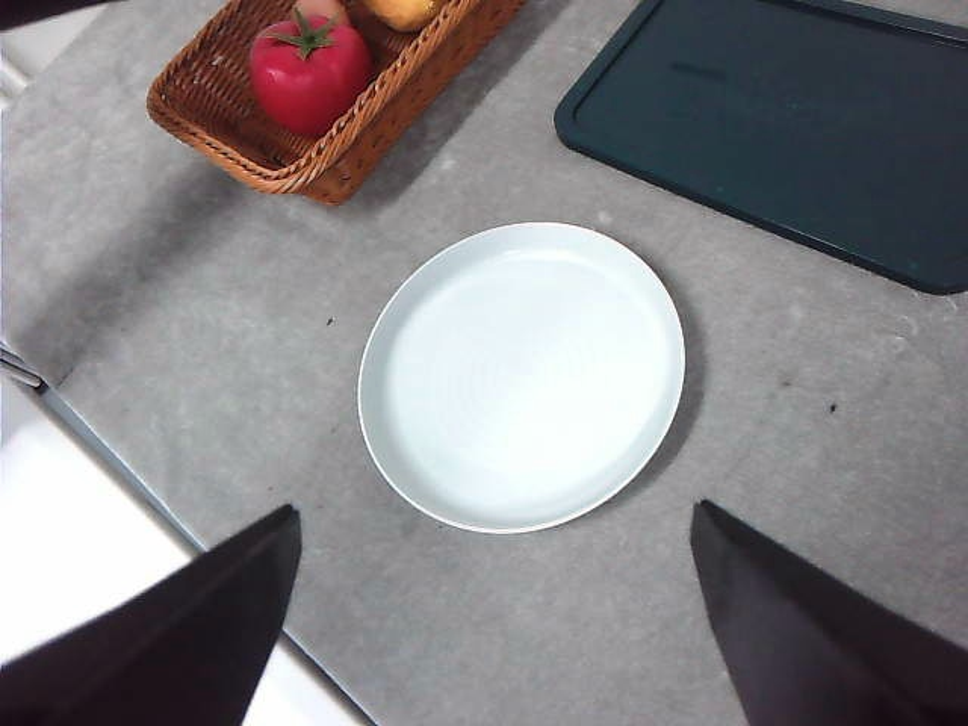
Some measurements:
direction to move the dark tray seen at x=811, y=120 to reach the tomato seen at x=310, y=67, left or right: left
Looking at the image, the tomato seen at x=310, y=67 is positioned relative to the plate seen at x=522, y=369 in this vertical direction: up.
Toward the plate seen at x=522, y=369, the dark tray seen at x=811, y=120 must move in the image in this vertical direction: down.
Vertical direction of the basket seen at x=200, y=99 from the plate seen at x=522, y=369 in the frame: up
Carrying the plate seen at x=522, y=369 to the basket seen at x=200, y=99 means a horizontal move to the left in the frame.
